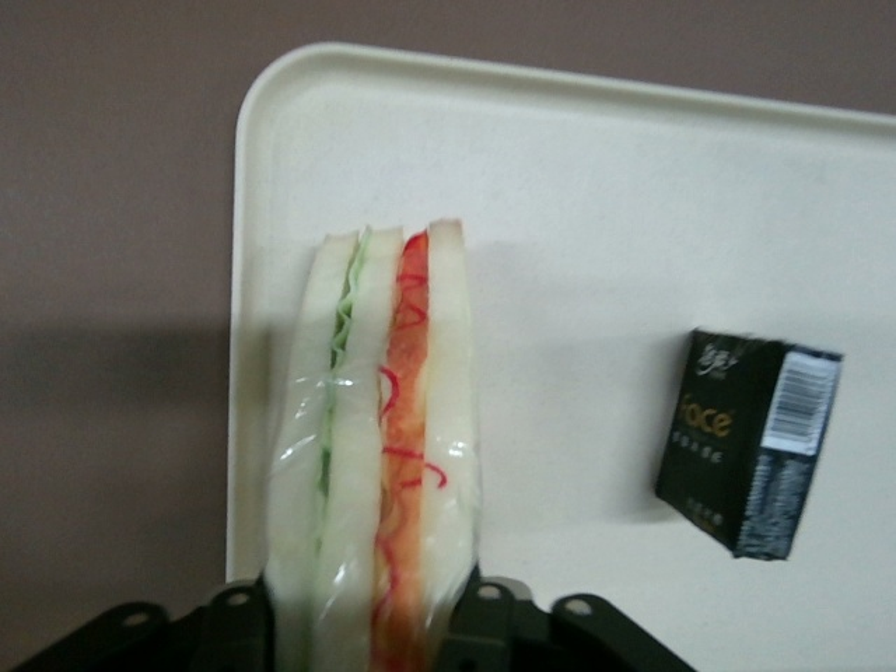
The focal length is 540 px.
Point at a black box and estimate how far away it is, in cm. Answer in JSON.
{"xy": [749, 441], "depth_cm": 18.0}
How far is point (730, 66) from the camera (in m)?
0.223
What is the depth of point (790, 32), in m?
0.226
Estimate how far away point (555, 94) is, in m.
0.211
